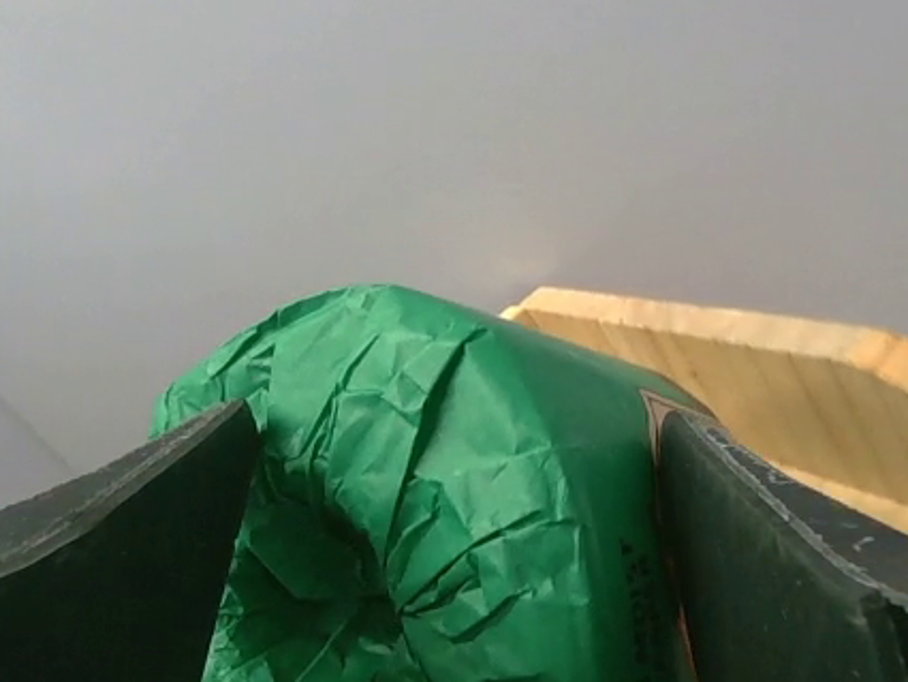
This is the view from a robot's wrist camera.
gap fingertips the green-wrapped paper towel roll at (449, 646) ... 0.043 m
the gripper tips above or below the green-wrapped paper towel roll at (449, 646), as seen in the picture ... above
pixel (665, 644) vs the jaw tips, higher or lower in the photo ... lower
